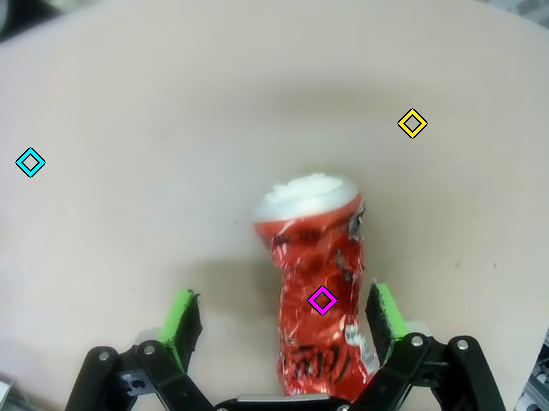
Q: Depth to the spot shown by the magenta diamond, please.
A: approx. 14.0 centimeters
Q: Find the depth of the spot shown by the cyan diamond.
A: approx. 16.8 centimeters
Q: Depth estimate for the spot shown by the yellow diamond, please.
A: approx. 16.3 centimeters
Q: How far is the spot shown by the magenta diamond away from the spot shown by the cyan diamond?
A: approx. 21.0 centimeters
